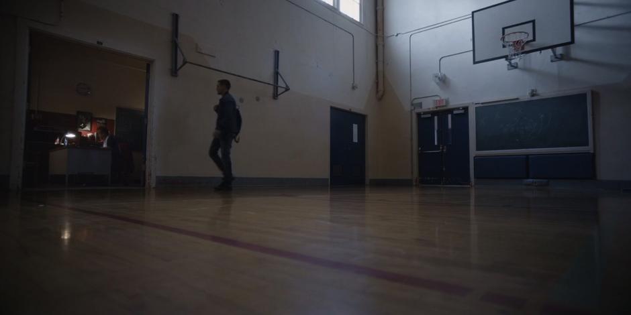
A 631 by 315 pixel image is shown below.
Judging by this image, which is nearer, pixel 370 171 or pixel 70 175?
pixel 70 175

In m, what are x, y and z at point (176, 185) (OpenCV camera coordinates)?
(-1.71, 0.34, 4.16)

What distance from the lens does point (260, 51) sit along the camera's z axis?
17.0 ft

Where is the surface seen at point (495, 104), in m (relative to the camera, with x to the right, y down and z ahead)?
(3.31, -0.98, 6.22)

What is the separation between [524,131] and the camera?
5.93m

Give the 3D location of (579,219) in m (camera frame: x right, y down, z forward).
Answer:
(0.85, 0.20, 1.09)

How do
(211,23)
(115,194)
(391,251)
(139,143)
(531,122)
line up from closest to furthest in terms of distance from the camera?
1. (391,251)
2. (115,194)
3. (211,23)
4. (531,122)
5. (139,143)

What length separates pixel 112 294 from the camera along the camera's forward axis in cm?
37

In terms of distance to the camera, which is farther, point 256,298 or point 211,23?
point 211,23

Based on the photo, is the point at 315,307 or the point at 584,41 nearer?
the point at 315,307

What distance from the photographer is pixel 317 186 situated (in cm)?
576

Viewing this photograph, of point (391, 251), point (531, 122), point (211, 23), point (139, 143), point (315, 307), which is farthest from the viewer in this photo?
point (139, 143)

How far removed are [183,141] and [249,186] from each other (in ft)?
3.65

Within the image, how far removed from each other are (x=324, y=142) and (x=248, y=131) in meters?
1.79

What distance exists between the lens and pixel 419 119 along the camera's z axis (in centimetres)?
724

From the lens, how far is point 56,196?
7.69 ft

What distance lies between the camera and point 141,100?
25.3ft

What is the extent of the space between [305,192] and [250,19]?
10.0ft

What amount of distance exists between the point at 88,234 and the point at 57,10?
3711 millimetres

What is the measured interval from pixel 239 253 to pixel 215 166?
4146 millimetres

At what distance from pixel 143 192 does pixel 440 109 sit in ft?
18.8

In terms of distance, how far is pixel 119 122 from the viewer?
23.9 feet

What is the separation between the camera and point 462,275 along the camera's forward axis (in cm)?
44
